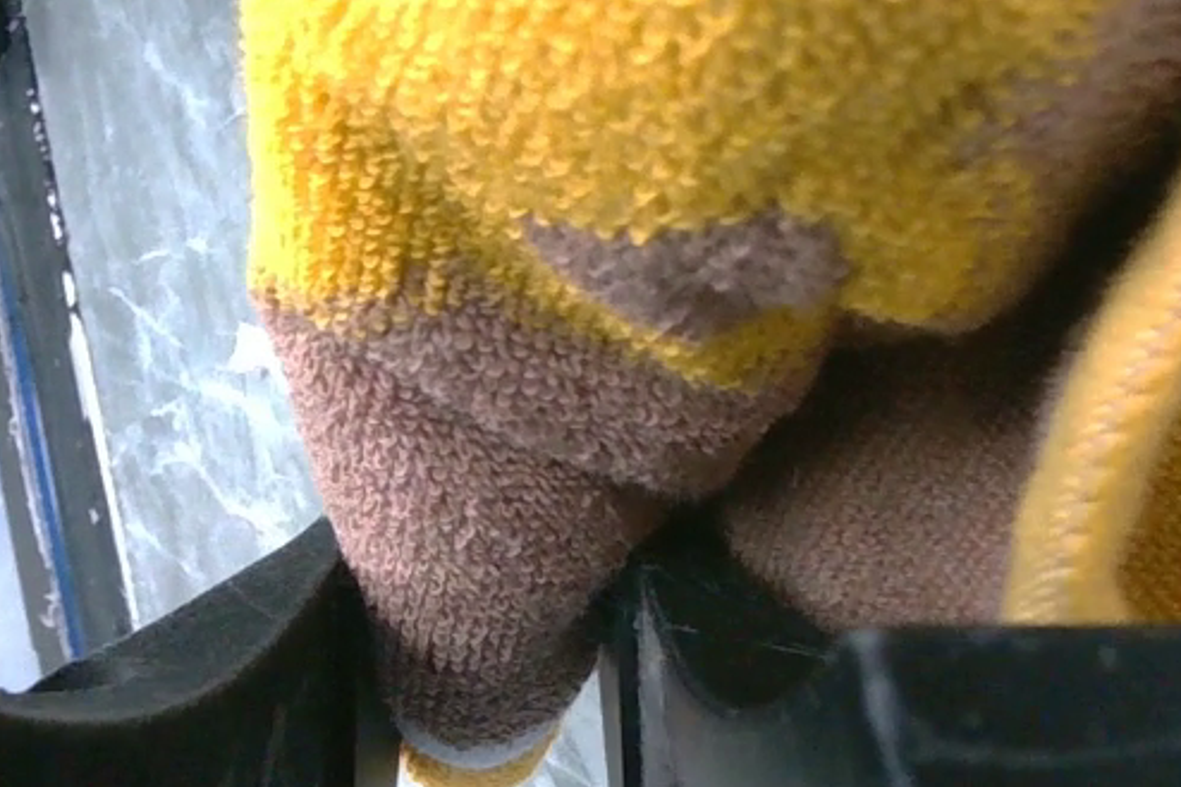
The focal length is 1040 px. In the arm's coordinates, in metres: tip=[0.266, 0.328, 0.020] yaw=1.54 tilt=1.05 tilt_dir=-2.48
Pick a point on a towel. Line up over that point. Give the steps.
Towel: at (902, 163)
Where the gripper would land: (586, 469)
Offset right in the image: about 0.074 m
Offset up in the image: about 0.042 m
Image right, in the arm's axes = (cos(yaw), sin(yaw)) = (cos(1.54), sin(1.54)) = (0.031, 1.000)
Image up, in the arm's axes = (-sin(yaw), cos(yaw)) = (-1.000, 0.031)
Move = offset right * image right + offset up * image up = 0.074 * (0.031, 1.000) + 0.042 * (-1.000, 0.031) = (-0.040, 0.075) m
Goal = tip + move = (0.266, 0.328) + (-0.040, 0.075) = (0.226, 0.403) m
Distance to move = sqrt((-0.040)^2 + 0.075^2) = 0.085 m
Lined up before moving (within 0.02 m)? 0.085 >= 0.02, so no
